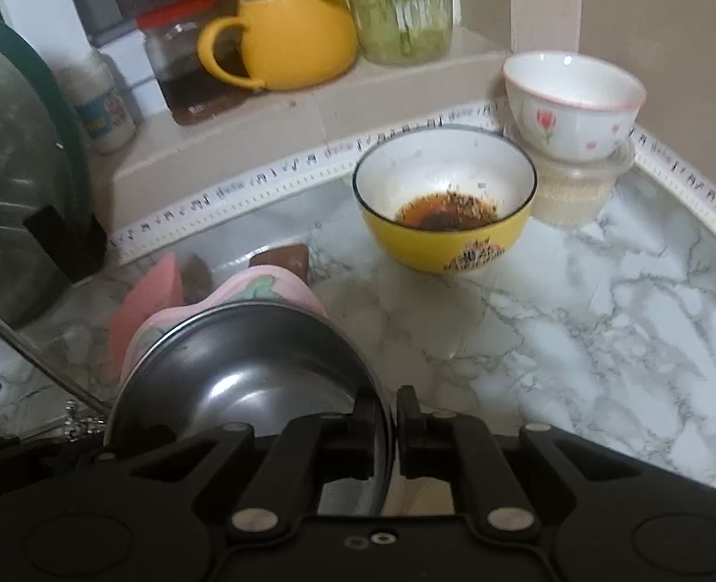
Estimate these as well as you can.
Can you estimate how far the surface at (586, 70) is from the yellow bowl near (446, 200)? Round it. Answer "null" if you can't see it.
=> 17 cm.
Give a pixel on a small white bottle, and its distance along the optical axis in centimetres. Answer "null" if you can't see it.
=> (102, 101), 29 cm
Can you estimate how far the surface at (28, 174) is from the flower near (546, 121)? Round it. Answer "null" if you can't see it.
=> 37 cm.
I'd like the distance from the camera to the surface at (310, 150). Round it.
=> 34 cm.
